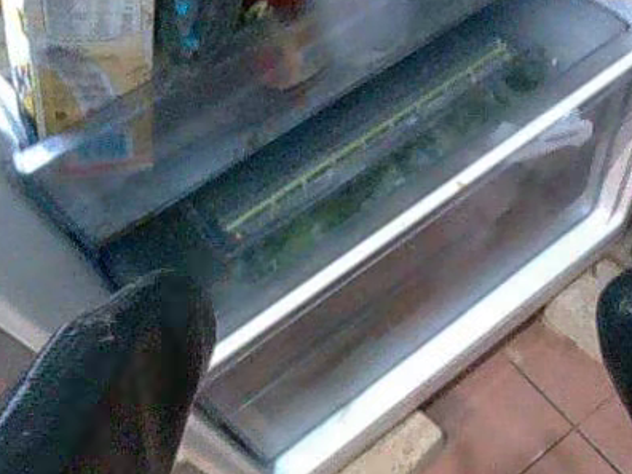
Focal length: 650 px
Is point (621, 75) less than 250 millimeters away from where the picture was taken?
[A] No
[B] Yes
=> [A]
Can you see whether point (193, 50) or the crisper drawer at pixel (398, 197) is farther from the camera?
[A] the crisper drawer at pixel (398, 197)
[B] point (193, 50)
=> [A]
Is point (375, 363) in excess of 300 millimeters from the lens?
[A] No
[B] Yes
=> [B]
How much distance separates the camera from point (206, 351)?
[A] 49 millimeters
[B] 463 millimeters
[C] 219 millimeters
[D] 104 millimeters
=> [D]
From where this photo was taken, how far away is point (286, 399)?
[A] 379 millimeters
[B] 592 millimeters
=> [B]
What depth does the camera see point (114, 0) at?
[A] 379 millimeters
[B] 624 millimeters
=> [A]
